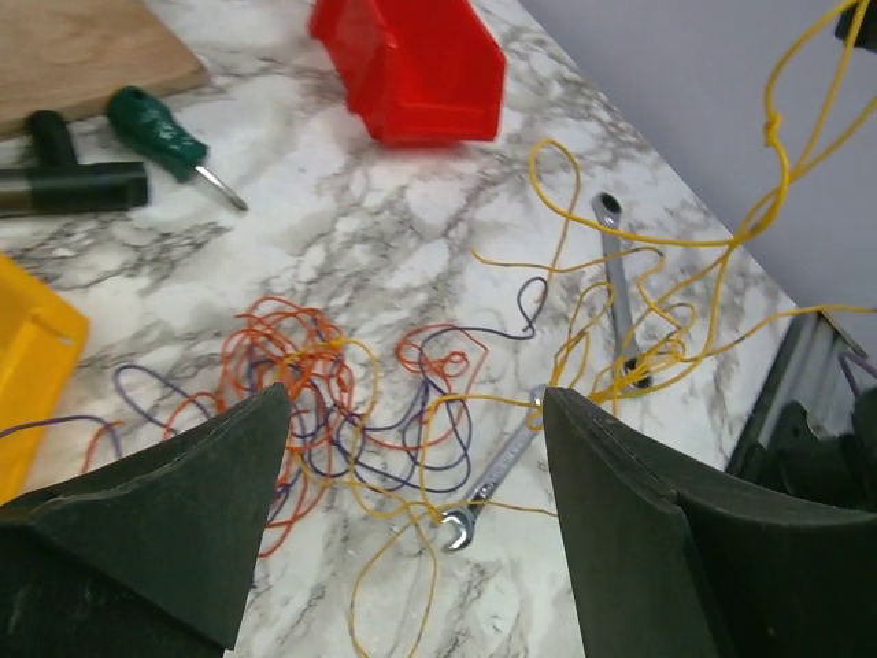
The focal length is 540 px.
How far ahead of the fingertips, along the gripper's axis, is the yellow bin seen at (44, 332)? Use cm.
around 6.6 cm
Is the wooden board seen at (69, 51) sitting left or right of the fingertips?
left
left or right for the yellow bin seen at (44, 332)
left
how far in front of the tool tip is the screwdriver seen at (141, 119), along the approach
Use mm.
around 220 mm
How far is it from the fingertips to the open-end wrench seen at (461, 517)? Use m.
around 0.195 m
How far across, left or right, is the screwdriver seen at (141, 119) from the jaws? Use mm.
left by 172 mm
